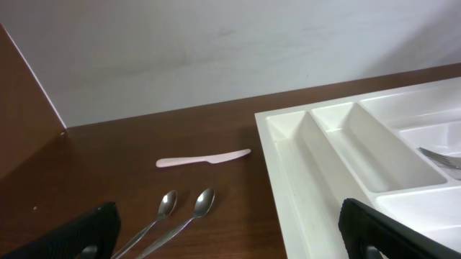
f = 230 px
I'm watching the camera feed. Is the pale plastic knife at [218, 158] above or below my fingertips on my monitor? above
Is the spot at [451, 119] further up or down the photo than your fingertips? up
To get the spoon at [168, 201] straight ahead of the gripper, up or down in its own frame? down
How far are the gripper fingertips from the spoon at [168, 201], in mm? 263 millimetres
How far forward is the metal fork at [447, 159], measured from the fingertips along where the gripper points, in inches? 7.6 inches
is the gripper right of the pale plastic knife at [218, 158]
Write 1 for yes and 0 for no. 1
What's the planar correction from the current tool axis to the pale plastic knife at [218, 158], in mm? left: 22 millimetres and down: 153 millimetres
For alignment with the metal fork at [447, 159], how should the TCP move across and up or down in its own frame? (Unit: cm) right: 29.1 centimetres and down: 10.0 centimetres
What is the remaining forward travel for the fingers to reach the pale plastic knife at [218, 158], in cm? 27.6 centimetres
